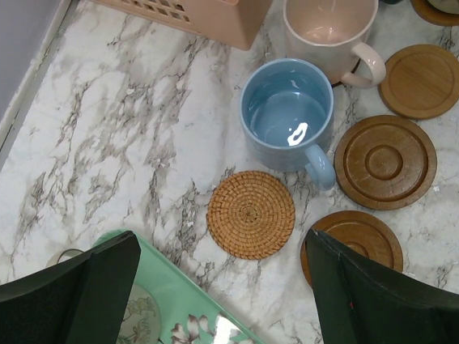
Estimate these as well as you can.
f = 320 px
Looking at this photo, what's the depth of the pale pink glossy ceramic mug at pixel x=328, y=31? 38.5 centimeters
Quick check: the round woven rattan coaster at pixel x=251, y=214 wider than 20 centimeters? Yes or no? no
